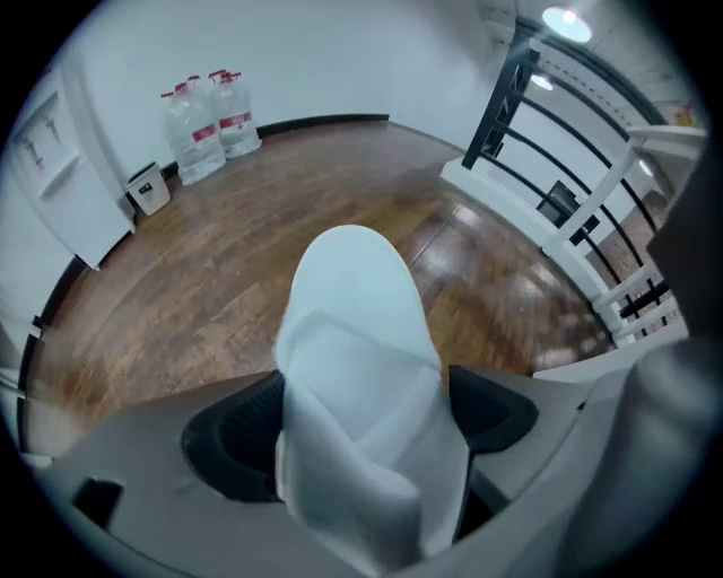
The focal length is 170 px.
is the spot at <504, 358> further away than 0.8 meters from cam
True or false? False
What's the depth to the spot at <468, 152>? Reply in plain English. The range from the camera to the spot at <468, 152> is 0.692 meters.
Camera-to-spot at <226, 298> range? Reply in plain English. In this image, the depth of the spot at <226, 298> is roughly 0.326 meters.
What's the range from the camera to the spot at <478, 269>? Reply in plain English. The picture puts the spot at <478, 269> at a depth of 0.493 meters.
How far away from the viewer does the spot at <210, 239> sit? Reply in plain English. From where the picture was taken, the spot at <210, 239> is about 0.406 meters away.
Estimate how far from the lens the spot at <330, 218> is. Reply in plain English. Measured from the camera, the spot at <330, 218> is 0.511 meters away.
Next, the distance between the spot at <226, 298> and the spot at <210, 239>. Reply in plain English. The vector from the spot at <226, 298> to the spot at <210, 239> has a length of 0.244 meters.
